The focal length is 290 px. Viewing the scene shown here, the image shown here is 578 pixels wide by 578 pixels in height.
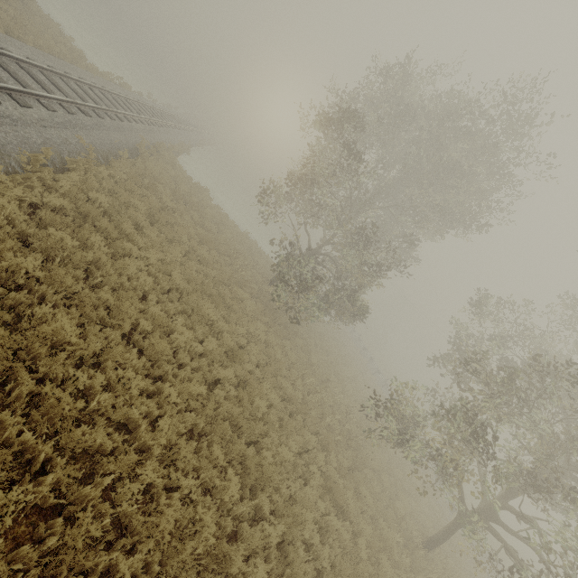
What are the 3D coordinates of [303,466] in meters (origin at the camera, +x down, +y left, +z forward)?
(5.83, -0.49, 9.49)

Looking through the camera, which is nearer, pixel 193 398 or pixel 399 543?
pixel 193 398

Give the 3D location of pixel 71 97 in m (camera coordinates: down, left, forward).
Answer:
(-8.09, 9.20, 12.24)

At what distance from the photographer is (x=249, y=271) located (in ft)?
60.1

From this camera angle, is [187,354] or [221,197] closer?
[187,354]

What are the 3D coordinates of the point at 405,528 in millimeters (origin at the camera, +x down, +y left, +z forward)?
(10708, -5223, 12906)

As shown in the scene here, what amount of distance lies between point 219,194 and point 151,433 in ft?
97.2

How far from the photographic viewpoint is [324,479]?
9.90m

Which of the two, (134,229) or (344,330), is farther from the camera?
(344,330)

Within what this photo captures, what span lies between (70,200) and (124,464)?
7.42m

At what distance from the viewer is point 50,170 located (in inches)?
328

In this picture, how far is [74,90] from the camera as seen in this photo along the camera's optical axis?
514 inches

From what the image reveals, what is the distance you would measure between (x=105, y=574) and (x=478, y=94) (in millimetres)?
20492

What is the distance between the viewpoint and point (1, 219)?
19.2ft

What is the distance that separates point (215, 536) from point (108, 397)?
3.47 meters

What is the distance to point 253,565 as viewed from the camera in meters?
5.71

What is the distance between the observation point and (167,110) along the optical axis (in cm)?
3366

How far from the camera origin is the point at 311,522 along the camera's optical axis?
7.47 m

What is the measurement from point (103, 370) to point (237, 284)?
9.95 metres

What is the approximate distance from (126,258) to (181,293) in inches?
97.2

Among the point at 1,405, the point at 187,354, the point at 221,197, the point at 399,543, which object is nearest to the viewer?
the point at 1,405

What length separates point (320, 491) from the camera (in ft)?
29.8

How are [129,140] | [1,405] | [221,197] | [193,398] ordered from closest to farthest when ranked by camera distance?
[1,405], [193,398], [129,140], [221,197]
